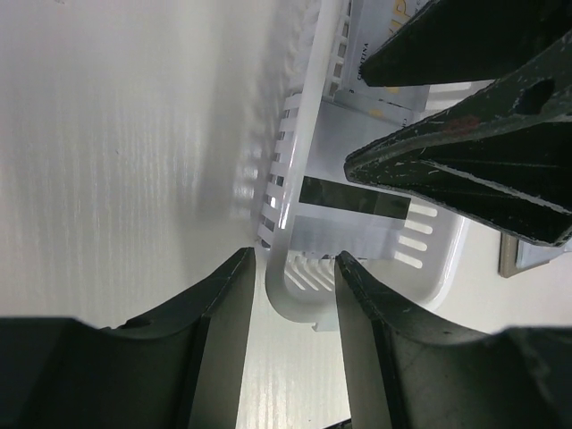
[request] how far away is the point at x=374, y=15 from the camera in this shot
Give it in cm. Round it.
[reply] approximately 17 centimetres
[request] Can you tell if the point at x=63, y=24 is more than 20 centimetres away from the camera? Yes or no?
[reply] no
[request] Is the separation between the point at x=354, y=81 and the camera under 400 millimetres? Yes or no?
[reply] yes
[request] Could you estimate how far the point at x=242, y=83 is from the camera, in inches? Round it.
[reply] approximately 6 inches
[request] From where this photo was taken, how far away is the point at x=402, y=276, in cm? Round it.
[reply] approximately 19 centimetres
